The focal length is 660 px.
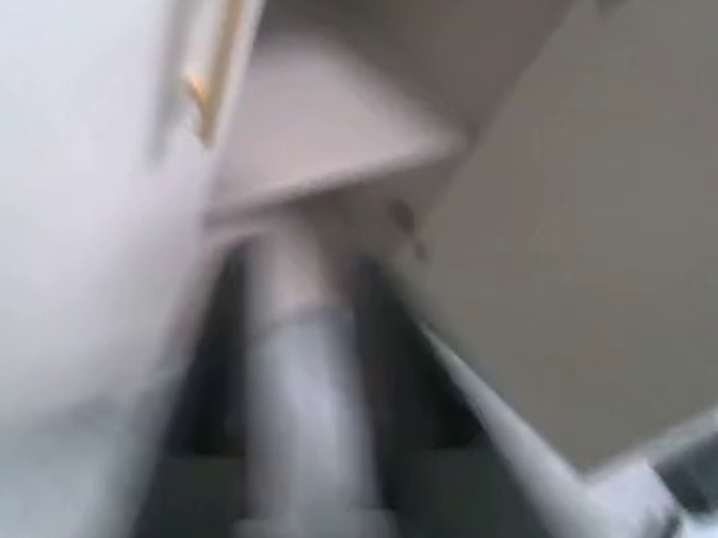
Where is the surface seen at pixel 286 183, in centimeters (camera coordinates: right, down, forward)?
(-7.5, -8.6, 66.1)

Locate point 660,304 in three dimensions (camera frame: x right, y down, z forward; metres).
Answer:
(0.305, 0.037, 0.737)

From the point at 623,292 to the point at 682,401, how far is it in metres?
0.134

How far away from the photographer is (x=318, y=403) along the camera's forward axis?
3.271 feet

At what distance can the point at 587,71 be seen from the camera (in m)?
0.692

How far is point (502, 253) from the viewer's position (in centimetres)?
84.3

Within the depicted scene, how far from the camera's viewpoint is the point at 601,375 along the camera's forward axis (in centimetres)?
82.1

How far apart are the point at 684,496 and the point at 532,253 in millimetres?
580

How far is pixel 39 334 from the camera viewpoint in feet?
1.862

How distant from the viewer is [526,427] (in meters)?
0.927

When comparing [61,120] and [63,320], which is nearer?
[61,120]

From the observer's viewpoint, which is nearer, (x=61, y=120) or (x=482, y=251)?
(x=61, y=120)

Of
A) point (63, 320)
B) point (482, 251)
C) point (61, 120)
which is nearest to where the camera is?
point (61, 120)

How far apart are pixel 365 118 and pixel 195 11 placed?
417 mm

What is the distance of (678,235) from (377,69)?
1.257 feet

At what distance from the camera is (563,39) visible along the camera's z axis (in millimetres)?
694

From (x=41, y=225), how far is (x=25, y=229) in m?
0.012

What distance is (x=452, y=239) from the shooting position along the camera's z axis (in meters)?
0.887

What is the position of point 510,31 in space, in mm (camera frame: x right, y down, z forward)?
(156, -251, 738)

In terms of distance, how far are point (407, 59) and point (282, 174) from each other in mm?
292

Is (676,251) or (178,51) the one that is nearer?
(178,51)

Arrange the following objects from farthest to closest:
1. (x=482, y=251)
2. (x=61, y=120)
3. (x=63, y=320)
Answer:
(x=482, y=251) > (x=63, y=320) > (x=61, y=120)

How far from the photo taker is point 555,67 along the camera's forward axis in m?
0.711
